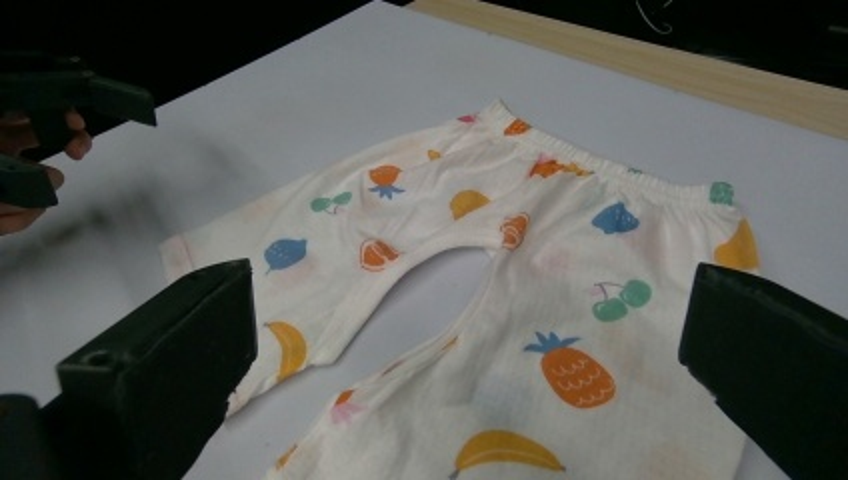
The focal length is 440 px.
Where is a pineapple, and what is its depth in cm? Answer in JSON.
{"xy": [575, 371], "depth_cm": 20.5}
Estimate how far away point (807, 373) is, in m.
0.063
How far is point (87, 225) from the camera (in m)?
0.350
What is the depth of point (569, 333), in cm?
21.9
